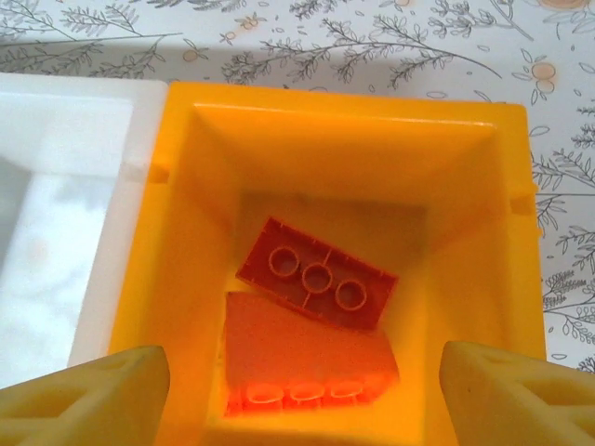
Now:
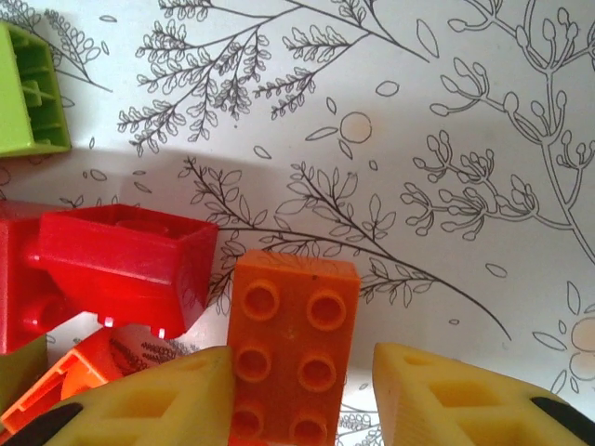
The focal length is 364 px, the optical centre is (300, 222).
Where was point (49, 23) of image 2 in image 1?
out of view
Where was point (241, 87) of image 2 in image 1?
out of view
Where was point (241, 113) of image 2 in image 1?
out of view
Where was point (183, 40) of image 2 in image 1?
out of view
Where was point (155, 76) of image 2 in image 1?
out of view
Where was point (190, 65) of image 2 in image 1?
out of view
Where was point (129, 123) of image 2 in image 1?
out of view
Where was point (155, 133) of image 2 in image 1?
out of view
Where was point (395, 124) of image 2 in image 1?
out of view
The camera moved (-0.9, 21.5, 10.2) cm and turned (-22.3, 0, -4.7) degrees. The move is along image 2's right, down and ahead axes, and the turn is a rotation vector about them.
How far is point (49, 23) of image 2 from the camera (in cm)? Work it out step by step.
Same point in image 1: out of view, so can't triangulate
Depth ≈ 10.4 cm
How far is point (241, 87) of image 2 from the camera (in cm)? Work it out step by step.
Same point in image 1: out of view, so can't triangulate
Depth ≈ 10.4 cm
